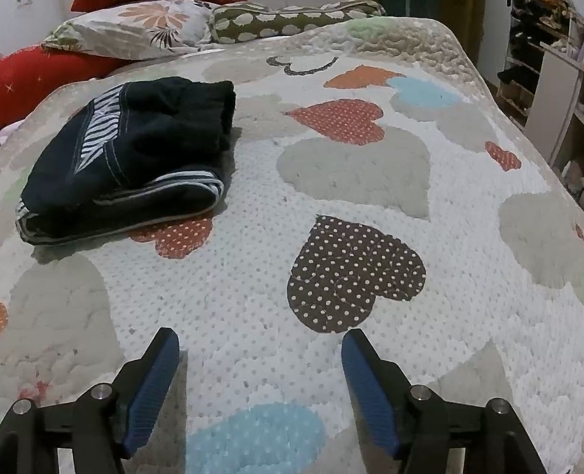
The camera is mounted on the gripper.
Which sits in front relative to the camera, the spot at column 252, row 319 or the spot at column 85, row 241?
the spot at column 252, row 319
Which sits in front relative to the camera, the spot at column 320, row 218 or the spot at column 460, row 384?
the spot at column 460, row 384
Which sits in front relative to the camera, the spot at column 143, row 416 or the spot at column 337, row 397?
the spot at column 143, row 416
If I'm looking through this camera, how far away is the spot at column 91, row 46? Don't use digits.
forty-eight centimetres
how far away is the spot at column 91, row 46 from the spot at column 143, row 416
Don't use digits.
seventy-nine centimetres
